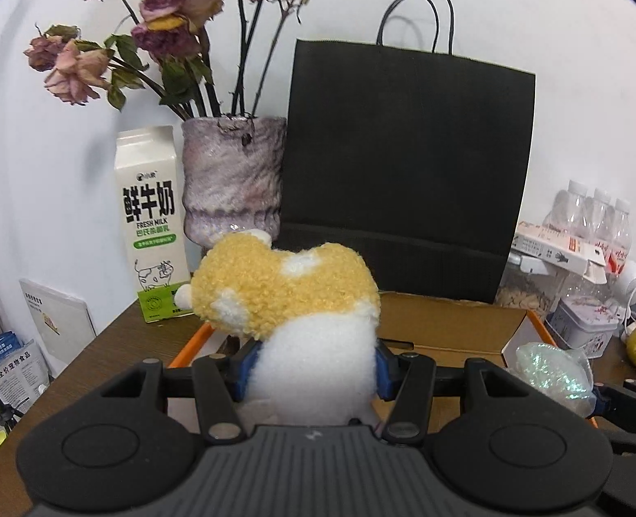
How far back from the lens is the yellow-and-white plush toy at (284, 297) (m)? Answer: 0.131 meters.
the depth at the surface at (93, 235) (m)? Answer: 0.519 meters.
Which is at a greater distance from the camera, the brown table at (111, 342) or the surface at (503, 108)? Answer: The brown table at (111, 342).
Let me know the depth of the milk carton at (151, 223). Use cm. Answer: 30.1 centimeters.
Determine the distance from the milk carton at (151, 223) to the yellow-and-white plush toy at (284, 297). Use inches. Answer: 9.7 inches.
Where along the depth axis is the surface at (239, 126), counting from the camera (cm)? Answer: 27.5 centimeters.
